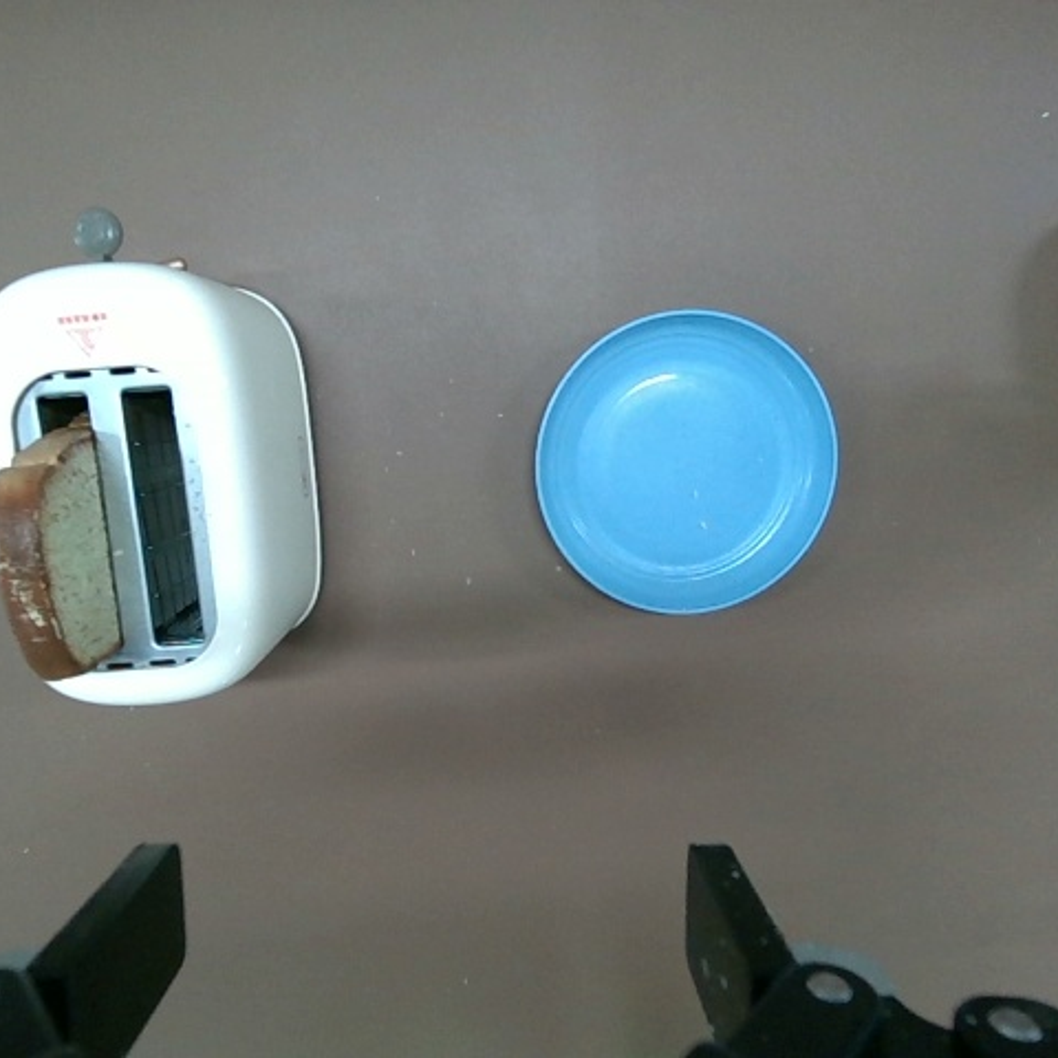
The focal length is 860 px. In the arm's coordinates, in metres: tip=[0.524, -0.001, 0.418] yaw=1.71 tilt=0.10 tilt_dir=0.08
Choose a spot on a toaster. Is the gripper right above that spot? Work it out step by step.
Toaster: at (179, 362)
Spot straight below the gripper: (480, 511)
Error right in the image ≈ -0.140 m
Error up in the image ≈ 0.100 m
Image right, in the arm's axes = (cos(yaw), sin(yaw)) = (cos(1.71), sin(1.71)) = (-0.139, 0.990)
Image up, in the arm's axes = (-sin(yaw), cos(yaw)) = (-0.990, -0.139)
Move = error right * image right + error up * image up = -0.140 * (-0.139, 0.990) + 0.100 * (-0.990, -0.139) = (-0.080, -0.152) m
Goal = tip + move = (0.524, -0.001) + (-0.080, -0.152) = (0.444, -0.153) m
Length of the move = sqrt((-0.080)^2 + (-0.152)^2) = 0.172 m
Lined up (within 0.02 m)? 0.172 >= 0.02, so no
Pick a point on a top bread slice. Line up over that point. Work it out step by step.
Top bread slice: at (47, 497)
Spot straight below the gripper: (480, 511)
Error right in the image ≈ -0.180 m
Error up in the image ≈ 0.044 m
Image right, in the arm's axes = (cos(yaw), sin(yaw)) = (cos(1.71), sin(1.71)) = (-0.139, 0.990)
Image up, in the arm's axes = (-sin(yaw), cos(yaw)) = (-0.990, -0.139)
Move = error right * image right + error up * image up = -0.180 * (-0.139, 0.990) + 0.044 * (-0.990, -0.139) = (-0.019, -0.184) m
Goal = tip + move = (0.524, -0.001) + (-0.019, -0.184) = (0.505, -0.185) m
Length of the move = sqrt((-0.019)^2 + (-0.184)^2) = 0.185 m
Lined up before the move (within 0.02 m)? 0.185 >= 0.02, so no
